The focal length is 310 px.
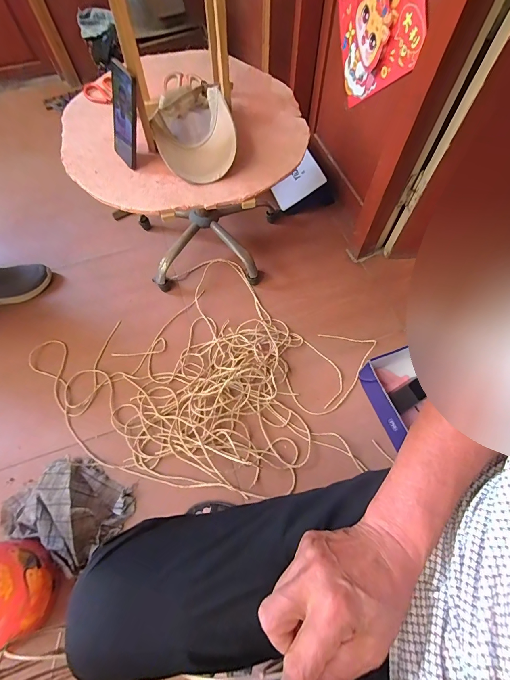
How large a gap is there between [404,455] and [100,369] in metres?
0.80

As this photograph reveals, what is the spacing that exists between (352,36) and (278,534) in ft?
3.65

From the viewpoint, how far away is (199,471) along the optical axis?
76.3 cm

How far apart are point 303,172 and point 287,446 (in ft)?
3.02

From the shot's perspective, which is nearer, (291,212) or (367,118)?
(367,118)

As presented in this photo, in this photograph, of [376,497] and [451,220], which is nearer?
[376,497]

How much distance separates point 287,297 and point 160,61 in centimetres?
70.3

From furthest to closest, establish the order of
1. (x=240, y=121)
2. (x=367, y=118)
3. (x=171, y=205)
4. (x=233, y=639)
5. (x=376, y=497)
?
(x=367, y=118)
(x=240, y=121)
(x=171, y=205)
(x=376, y=497)
(x=233, y=639)

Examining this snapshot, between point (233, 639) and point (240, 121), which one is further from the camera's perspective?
point (240, 121)

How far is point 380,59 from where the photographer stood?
2.378ft

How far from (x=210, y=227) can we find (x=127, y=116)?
411mm

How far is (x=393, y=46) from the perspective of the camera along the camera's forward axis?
683mm

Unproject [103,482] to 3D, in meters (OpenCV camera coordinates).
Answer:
(-0.363, 0.342, 0.754)

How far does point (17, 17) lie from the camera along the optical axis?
1209 millimetres

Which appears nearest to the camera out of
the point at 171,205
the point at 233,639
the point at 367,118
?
the point at 233,639

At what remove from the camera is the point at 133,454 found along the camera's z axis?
78.1cm

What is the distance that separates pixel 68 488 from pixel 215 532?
0.56 m

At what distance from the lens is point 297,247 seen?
1.05 m

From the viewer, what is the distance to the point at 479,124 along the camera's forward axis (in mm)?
662

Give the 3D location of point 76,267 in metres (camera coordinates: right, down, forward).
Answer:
(-0.581, -0.238, 1.018)

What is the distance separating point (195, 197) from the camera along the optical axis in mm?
618

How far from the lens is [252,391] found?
0.83m

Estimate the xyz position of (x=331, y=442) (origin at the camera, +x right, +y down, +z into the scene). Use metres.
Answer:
(0.194, 0.258, 0.791)
